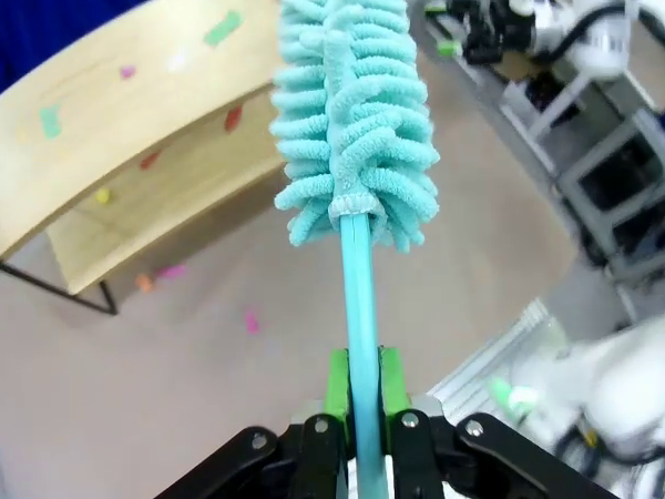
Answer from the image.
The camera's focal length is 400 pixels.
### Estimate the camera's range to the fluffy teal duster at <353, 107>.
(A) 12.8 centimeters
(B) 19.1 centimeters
(A)

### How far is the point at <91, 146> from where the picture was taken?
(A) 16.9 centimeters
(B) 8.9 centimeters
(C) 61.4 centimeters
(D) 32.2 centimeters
(D)

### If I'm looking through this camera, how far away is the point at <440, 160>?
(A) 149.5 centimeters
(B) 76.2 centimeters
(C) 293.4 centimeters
(B)

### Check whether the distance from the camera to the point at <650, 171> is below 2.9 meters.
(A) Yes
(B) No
(A)

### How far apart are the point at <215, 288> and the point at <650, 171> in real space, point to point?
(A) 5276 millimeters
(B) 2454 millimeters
(B)

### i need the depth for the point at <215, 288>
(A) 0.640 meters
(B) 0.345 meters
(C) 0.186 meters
(A)

